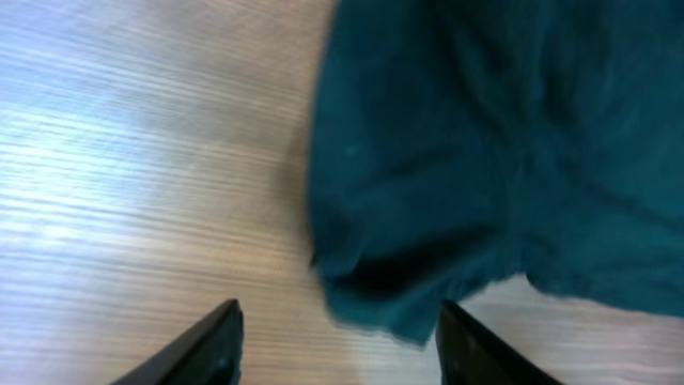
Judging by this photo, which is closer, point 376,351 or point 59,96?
point 59,96

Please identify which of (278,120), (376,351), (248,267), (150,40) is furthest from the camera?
(376,351)

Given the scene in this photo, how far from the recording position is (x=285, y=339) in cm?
23.8

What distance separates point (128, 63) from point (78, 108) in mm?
30

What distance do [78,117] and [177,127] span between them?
0.039m

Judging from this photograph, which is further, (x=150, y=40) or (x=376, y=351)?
(x=376, y=351)

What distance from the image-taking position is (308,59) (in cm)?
15.5

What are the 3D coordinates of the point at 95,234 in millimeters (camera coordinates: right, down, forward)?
(-124, 21, 173)

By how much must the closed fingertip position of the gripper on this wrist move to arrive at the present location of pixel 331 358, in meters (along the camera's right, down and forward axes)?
(-0.007, 0.091, 0.165)

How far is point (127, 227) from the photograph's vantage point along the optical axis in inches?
6.85

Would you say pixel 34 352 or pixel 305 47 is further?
pixel 34 352

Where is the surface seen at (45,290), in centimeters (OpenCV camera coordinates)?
(-15.8, 5.2, 18.3)

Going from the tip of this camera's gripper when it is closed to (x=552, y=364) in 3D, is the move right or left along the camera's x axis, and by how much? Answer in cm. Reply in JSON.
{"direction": "right", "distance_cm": 20.0}

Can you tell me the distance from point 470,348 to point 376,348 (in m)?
0.211

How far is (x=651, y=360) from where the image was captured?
359mm

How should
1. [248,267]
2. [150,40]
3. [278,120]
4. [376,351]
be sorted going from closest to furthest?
[150,40]
[278,120]
[248,267]
[376,351]

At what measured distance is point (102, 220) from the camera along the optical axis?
17.0 centimetres

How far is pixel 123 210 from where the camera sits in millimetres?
170

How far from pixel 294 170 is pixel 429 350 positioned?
195 mm

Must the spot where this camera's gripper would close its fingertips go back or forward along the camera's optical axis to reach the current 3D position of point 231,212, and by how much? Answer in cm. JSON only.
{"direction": "forward", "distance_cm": 8.6}

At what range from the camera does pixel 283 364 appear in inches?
9.84

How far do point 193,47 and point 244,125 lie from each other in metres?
0.038

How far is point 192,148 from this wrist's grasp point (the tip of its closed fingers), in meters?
0.110

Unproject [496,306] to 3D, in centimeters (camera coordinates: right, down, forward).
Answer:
(11.8, 8.6, 26.3)

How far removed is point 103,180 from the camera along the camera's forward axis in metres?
0.160

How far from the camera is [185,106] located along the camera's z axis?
0.153m

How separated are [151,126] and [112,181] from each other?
3.4 cm
